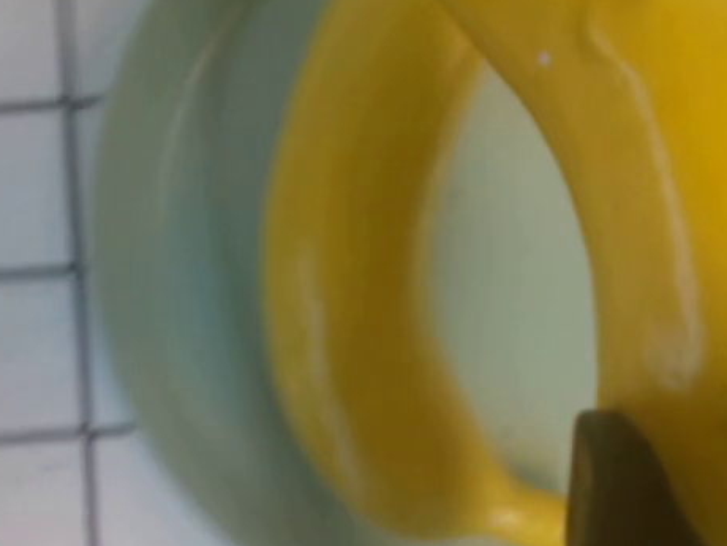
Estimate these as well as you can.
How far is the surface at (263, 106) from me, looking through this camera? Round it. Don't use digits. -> Twenty-three centimetres.
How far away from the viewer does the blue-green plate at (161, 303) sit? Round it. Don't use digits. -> Twenty-three centimetres.
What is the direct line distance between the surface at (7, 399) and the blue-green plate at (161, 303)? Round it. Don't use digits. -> Five centimetres.
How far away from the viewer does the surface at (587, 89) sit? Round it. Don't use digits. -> Eleven centimetres.
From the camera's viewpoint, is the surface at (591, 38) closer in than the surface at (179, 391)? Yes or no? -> Yes.
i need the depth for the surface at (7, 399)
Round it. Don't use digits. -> Twenty-four centimetres.
